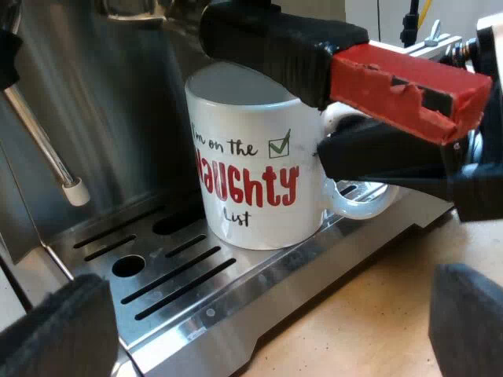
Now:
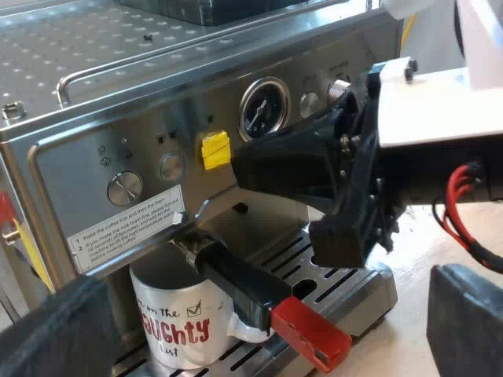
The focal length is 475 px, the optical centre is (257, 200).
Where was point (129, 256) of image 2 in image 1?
out of view
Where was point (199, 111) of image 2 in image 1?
out of view
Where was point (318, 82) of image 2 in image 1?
out of view
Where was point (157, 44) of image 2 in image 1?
out of view
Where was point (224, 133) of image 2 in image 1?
out of view
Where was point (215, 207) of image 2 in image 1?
out of view
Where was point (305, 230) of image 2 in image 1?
hidden
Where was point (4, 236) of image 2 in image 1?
out of view
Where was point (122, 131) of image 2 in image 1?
out of view
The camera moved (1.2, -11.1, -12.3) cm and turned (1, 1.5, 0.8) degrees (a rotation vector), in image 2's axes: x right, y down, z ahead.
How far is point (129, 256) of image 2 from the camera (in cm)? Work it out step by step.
In image 1: out of view, so can't triangulate
Depth ≈ 28.2 cm
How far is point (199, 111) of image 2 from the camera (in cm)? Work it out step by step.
In image 1: out of view, so can't triangulate
Depth ≈ 27.8 cm
